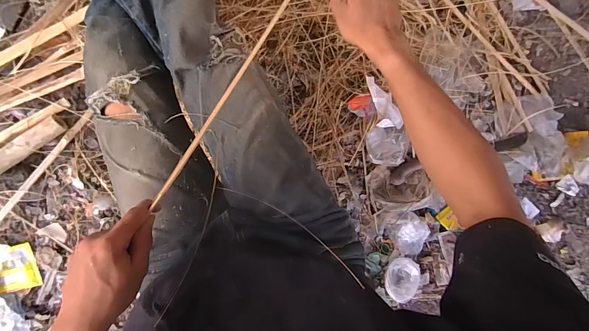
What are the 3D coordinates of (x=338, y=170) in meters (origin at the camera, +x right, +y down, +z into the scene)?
(0.115, 0.014, 0.834)

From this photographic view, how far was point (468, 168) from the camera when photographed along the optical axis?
387 millimetres

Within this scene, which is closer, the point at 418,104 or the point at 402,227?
the point at 418,104

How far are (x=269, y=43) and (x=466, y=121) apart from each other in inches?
21.26

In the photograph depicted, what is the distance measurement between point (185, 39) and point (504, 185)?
46.8 cm

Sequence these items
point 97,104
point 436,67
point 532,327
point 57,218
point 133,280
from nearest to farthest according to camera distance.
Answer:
1. point 532,327
2. point 133,280
3. point 97,104
4. point 57,218
5. point 436,67

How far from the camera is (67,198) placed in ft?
2.40

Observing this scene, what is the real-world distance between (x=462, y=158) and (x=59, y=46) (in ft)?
2.71

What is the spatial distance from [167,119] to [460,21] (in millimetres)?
801

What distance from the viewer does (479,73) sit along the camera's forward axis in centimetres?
88.8

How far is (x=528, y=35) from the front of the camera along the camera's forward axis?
900mm

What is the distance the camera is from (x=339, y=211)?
51.5 centimetres

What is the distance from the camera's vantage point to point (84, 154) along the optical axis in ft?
2.38

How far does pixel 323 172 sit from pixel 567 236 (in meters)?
0.70

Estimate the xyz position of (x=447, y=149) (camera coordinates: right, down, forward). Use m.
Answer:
(0.192, -0.020, 0.401)

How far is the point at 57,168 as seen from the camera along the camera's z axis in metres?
0.71

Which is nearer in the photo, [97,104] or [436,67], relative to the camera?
[97,104]

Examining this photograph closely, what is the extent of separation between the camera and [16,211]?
2.320 feet

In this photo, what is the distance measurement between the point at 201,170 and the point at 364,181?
18.63 inches

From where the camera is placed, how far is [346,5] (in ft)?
1.35

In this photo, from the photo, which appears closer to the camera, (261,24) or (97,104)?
(97,104)

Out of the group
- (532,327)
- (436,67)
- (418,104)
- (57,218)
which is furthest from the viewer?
(436,67)

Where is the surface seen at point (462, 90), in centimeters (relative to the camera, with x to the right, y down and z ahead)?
(46.1, -20.6, 88.0)
